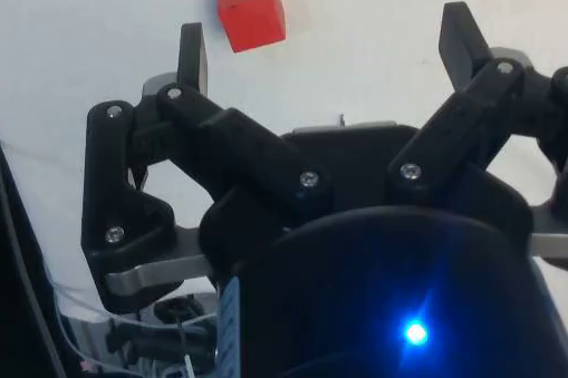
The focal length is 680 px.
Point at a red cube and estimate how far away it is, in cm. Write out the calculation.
Pixel: (251, 12)
Edge pixels: (221, 19), (280, 2)
Size in pixels = √((280 − 221)² + (19 − 2)²) = 61 px
Physical size ≈ 5.4 cm
Depth = focal length × physical size ÷ size in pixels = 680 × 5.4 ÷ 61 = 60.2 cm
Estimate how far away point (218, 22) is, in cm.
65.2
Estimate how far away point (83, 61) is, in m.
0.686
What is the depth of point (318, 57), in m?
0.676
